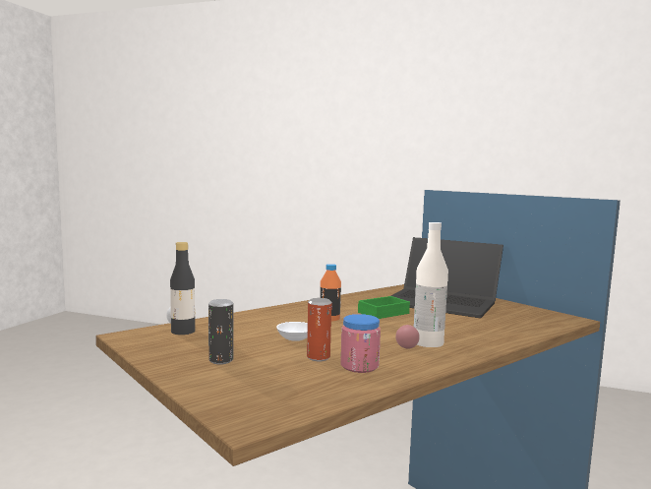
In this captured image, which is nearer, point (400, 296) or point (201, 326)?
point (201, 326)

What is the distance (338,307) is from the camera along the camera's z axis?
59.14 inches

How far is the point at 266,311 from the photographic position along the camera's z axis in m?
1.58

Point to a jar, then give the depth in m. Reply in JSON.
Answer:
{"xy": [360, 343], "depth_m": 1.098}

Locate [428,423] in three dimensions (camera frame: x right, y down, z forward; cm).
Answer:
(41.1, 71.7, 211.1)

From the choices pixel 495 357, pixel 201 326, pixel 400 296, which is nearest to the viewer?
pixel 495 357

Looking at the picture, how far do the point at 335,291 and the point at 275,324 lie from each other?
190mm

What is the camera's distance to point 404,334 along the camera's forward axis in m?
1.25

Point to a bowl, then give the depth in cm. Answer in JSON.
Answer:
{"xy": [293, 328], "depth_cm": 136.5}

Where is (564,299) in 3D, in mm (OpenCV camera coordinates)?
(742, 172, 1650)

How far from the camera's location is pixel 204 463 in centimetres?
232.1

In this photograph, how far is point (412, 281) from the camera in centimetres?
188.5

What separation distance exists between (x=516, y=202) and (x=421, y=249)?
0.36 m

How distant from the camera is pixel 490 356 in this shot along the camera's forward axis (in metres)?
1.24

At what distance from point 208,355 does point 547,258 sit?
43.90 inches

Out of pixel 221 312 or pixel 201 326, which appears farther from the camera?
pixel 201 326

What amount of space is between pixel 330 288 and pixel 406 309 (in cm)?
26.2

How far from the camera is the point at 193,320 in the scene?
4.422 ft

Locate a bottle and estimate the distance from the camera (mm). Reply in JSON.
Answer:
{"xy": [431, 292], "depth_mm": 1272}

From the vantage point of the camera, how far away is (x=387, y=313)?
154.8 centimetres
